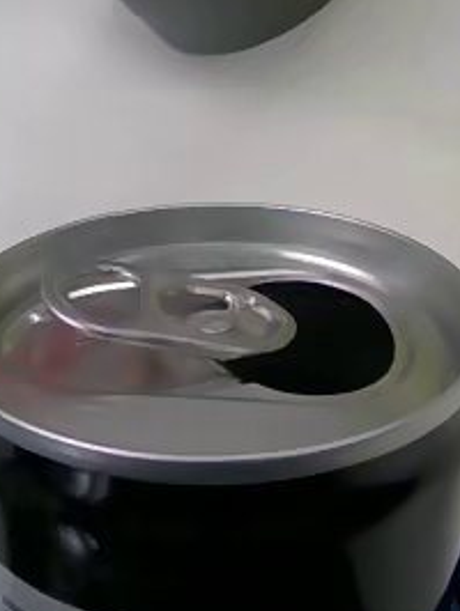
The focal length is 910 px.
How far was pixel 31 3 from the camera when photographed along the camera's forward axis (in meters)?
0.627

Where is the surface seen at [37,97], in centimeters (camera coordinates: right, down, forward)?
(-12.3, -13.3, 56.9)

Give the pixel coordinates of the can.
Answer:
(215, 515)

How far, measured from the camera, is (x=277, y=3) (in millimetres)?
457

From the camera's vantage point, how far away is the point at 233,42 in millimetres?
481

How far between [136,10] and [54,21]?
13.6 cm

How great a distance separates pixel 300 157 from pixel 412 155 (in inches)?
2.27

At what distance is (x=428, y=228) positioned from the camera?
0.375 m

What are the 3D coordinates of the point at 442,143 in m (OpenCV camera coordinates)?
(0.092, -0.071, 0.391)

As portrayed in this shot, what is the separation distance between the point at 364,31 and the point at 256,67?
62mm

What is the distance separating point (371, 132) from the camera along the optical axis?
0.414m

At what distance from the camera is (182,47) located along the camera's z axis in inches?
19.74

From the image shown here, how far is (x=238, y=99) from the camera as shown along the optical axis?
0.470m

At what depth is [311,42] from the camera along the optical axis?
1.509 feet

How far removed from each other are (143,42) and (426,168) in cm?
22.4
